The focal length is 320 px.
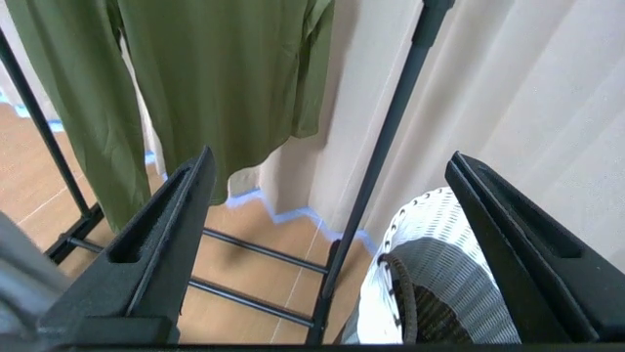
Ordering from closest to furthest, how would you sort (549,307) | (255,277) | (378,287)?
1. (549,307)
2. (378,287)
3. (255,277)

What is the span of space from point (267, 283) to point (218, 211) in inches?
11.10

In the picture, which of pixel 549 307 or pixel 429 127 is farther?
pixel 429 127

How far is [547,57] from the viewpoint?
54.5 centimetres

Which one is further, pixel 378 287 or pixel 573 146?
pixel 573 146

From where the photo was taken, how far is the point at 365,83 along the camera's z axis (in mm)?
656

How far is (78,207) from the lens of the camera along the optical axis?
89.1 cm

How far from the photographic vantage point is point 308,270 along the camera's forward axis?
93.8 cm

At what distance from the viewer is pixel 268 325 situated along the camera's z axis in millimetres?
826

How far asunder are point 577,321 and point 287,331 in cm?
83.2

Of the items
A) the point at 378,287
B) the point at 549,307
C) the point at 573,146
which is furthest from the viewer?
the point at 573,146

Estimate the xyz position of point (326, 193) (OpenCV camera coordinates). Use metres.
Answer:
(0.046, 0.045, 0.934)

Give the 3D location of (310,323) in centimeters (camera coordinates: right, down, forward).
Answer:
(-0.2, 37.6, 82.7)

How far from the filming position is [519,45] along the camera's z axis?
544mm

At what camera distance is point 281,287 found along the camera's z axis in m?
0.894

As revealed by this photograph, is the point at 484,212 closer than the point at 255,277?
Yes

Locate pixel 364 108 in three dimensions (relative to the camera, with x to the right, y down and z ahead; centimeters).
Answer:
(11.8, -15.1, 69.9)

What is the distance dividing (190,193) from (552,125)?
736 millimetres

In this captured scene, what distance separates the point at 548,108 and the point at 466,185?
62.7 cm

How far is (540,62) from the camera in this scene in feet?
1.818

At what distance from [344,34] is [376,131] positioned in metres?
0.230

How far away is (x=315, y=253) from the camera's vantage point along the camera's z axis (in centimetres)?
97.0
